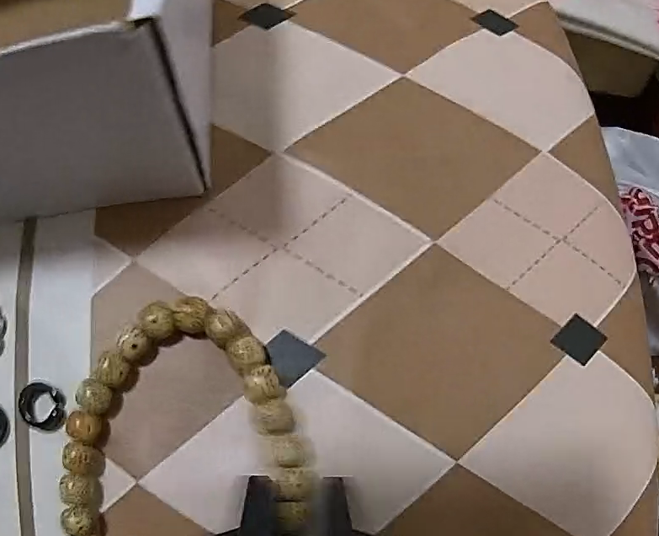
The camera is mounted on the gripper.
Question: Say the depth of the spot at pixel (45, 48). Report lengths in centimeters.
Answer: 8.1 cm

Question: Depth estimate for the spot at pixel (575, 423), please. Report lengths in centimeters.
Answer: 13.0 cm

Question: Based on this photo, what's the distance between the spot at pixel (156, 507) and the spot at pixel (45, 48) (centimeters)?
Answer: 11.0 cm

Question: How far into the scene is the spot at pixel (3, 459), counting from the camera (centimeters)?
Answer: 11.7 cm

